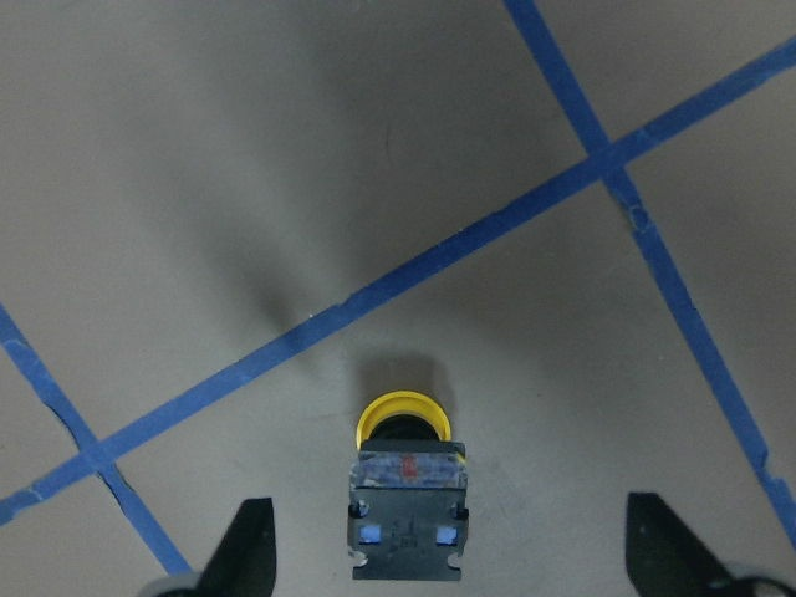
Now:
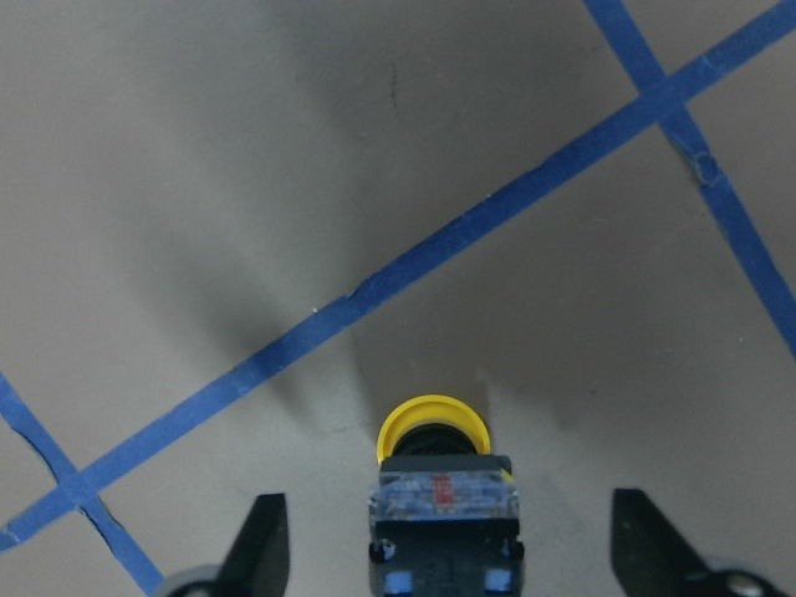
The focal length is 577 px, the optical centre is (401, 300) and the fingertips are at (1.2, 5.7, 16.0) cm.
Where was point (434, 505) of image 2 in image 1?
[401, 477]
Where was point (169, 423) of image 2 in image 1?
[180, 404]
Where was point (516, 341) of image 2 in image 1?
[477, 350]
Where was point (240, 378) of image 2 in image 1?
[244, 369]
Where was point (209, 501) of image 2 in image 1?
[210, 472]
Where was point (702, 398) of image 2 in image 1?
[627, 404]
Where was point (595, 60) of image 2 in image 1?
[553, 126]
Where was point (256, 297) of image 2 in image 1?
[261, 302]
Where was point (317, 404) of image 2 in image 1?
[308, 394]
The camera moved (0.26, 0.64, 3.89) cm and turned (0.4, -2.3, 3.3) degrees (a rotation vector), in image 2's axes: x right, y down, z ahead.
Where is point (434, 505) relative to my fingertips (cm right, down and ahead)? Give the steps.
In image 1: (401, 477)
Lens distortion: small
Corrected for the turn = (401, 477) rotated by (-0.4, 2.3, -3.3) degrees = (435, 481)
Parallax in y = 481 − 505 = -24 px
Pixels from centre = 481 − 300 = 181 px
Depth = (focal length × move down − pixels from centre × move ahead) / parallax = (577 × 0.64 − 181 × 3.89) / (-24) = (369.28 − 704.09) / (-24) = -334.81 / (-24) = 14.0 cm
Right of the camera = (x − centre x) × depth / focal length = (434 − 401) × 14.0 / 577 = 0.8 cm
Down from the camera = (y − centre y) × depth / focal length = (505 − 300) × 14.0 / 577 = 5.0 cm
From the fingertips = (right, down, depth) − fingertips = (0.8, 5.0, 14.0) − (1.2, 5.7, 16.0) = (-0.4, -0.7, -2.0) cm
Between the fingers? maybe
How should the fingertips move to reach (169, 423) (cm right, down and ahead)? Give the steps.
In image 1: (180, 404)
Lens distortion: small
Corrected for the turn = (180, 404) rotated by (-0.4, 2.3, -3.3) degrees = (212, 418)
Parallax in x = 212 − 169 = 43 px
Pixels from centre = 212 − 401 = -189 px
Depth = (focal length × move right − pixels from centre × move ahead) / parallax = (577 × 0.26 − (-189) × 3.89) / 43 = (150.02 − (-735.21)) / 43 = 885.23 / 43 = 20.6 cm
Right of the camera = (x − centre x) × depth / focal length = (169 − 401) × 20.6 / 577 = -8.3 cm
Down from the camera = (y − centre y) × depth / focal length = (423 − 300) × 20.6 / 577 = 4.4 cm
From the fingertips = (right, down, depth) − fingertips = (-8.3, 4.4, 20.6) − (1.2, 5.7, 16.0) = (-9.5, -1.3, 4.6) cm
Between the fingers? no
